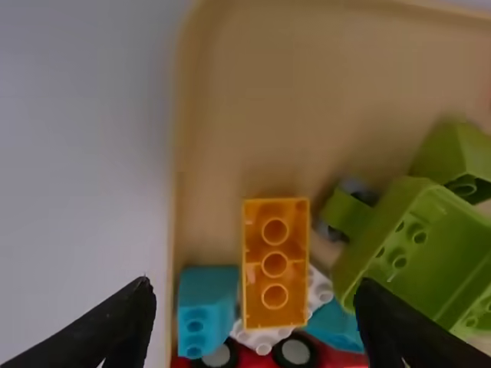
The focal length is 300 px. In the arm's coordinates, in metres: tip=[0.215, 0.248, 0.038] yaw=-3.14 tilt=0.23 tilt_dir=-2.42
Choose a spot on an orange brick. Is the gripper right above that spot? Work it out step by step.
Orange brick: pixel (275, 230)
Spot straight below the gripper: (231, 213)
Gap right in the picture ≈ 0.020 m
Gap up in the picture ≈ -0.004 m
Picture right, in the arm's axes = (cos(yaw), sin(yaw)) = (cos(-3.14), sin(-3.14)) = (-1.000, -0.002)
Picture up, in the arm's axes = (-sin(yaw), cos(yaw)) = (0.002, -1.000)
Move = gap right × picture right + gap up × picture up = 0.020 × (-1.000, -0.002) + (-0.004) × (0.002, -1.000) = (-0.020, 0.004) m
New position = tip + move = (0.215, 0.248) + (-0.020, 0.004) = (0.195, 0.252) m
Length of the move = √((-0.020)² + 0.004²) = 0.02040 m
Lined up (within 0.02 m)? 0.02040 ≥ 0.02, so no
